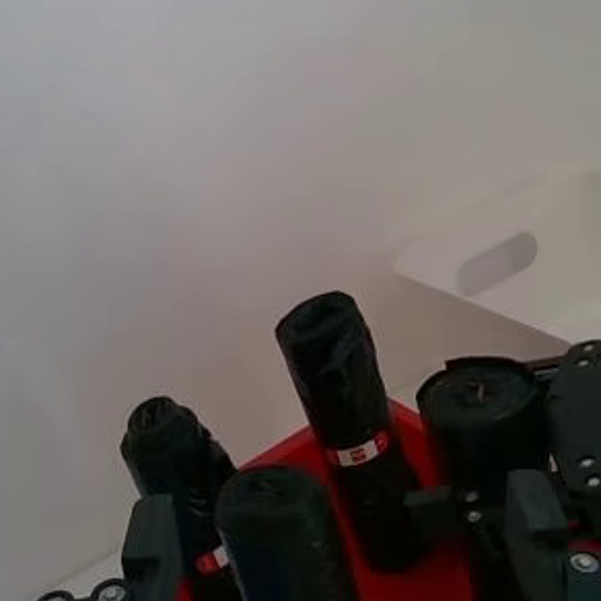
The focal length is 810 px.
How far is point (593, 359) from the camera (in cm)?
31.1
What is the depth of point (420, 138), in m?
0.610
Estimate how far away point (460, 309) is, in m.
0.496
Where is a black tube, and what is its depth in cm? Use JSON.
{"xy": [326, 338], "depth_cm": 39.4}
